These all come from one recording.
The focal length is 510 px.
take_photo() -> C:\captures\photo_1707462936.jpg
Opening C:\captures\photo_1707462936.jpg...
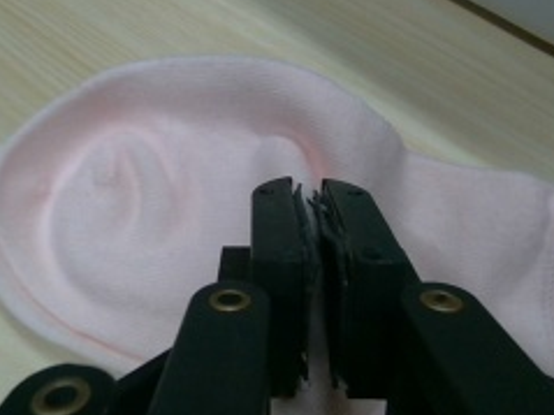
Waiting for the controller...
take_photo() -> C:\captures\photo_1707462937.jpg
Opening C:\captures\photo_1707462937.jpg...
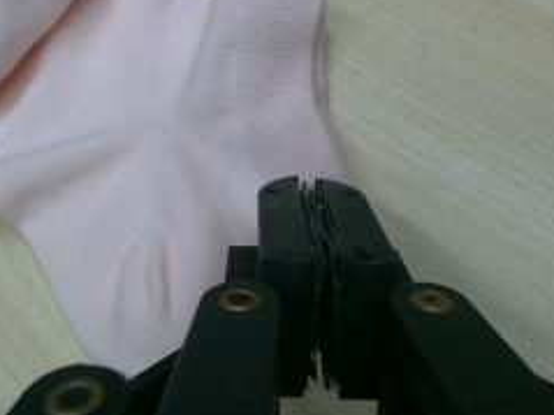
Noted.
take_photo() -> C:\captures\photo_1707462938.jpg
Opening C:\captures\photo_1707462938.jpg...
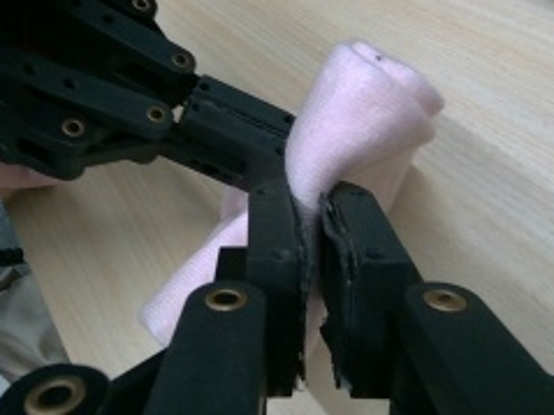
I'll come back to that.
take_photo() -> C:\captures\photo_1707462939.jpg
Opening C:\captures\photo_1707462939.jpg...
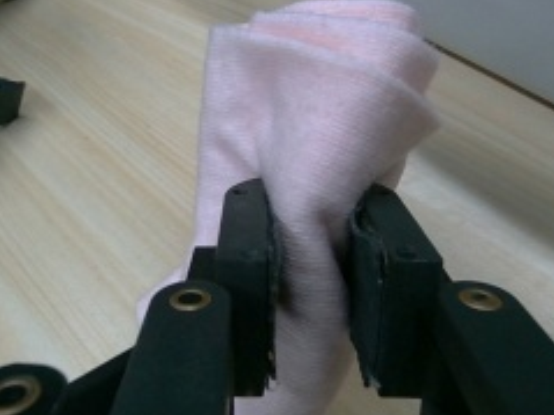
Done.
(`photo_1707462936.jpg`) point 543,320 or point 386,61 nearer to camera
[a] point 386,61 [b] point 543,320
b
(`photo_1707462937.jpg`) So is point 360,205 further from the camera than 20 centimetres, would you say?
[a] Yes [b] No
b
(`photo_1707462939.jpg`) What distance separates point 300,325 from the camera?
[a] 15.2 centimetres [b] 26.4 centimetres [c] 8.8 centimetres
c
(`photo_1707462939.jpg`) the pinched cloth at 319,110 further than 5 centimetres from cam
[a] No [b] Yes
b
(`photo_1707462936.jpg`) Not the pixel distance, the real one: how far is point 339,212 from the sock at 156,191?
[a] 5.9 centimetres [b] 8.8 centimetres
a
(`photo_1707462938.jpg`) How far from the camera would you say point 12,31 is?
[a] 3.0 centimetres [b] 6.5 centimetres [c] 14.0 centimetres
c
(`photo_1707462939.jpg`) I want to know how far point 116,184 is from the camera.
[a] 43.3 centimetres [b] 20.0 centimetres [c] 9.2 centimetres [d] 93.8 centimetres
b
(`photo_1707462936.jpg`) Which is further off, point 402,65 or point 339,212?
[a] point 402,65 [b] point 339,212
a
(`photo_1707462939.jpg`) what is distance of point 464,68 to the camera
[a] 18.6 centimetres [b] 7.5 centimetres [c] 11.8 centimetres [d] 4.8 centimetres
a
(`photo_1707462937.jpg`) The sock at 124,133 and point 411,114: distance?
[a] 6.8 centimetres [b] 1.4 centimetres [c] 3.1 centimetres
a
